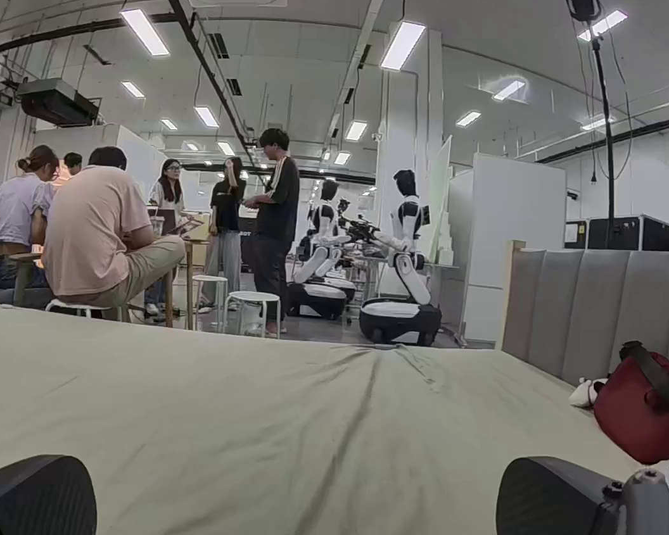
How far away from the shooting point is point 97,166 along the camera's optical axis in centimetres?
135.0

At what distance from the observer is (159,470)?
13.39 inches

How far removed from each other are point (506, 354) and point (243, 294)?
1522 millimetres

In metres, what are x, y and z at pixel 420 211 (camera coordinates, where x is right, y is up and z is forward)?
(0.723, 0.473, 2.965)

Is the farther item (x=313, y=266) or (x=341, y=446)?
(x=313, y=266)

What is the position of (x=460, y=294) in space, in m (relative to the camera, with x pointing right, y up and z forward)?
(1.179, -0.240, 3.254)

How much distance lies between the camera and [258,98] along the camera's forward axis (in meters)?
7.414

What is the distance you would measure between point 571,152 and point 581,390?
25.752 feet

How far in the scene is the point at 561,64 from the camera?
5.519 metres

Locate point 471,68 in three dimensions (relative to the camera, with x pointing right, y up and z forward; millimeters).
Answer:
(2755, 3916, 6159)

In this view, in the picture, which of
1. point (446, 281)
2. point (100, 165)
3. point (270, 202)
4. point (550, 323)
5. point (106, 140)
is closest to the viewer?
point (550, 323)

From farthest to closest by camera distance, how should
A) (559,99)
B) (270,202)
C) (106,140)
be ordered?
1. (559,99)
2. (106,140)
3. (270,202)

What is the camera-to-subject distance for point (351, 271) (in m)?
4.629

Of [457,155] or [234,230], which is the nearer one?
[234,230]

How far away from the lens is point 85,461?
31.2cm

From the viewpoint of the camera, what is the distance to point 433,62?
18.970 feet

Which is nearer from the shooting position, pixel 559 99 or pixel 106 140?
pixel 106 140

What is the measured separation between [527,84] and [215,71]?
622.5 cm

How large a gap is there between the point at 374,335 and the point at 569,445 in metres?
2.604

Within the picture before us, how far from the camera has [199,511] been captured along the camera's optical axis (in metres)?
0.288

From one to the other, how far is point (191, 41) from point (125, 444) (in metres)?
5.235

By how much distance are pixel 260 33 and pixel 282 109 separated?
210.2 cm

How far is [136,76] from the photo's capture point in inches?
236.52
